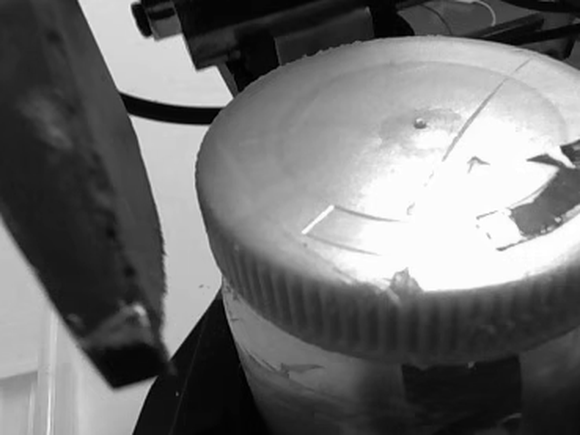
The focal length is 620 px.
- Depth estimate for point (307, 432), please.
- The depth at point (307, 432) is 3.4in.
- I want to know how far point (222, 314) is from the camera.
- From where the picture was taken, point (222, 314) is about 4.3in away.
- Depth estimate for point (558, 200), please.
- From where the picture was taken, point (558, 200) is about 2.7in away.
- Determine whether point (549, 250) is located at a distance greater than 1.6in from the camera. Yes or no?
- Yes.
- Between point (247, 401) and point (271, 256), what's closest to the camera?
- For point (247, 401) versus point (271, 256), closer to the camera is point (271, 256).
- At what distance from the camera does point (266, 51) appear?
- From where the picture was taken, point (266, 51) is about 5.1in away.
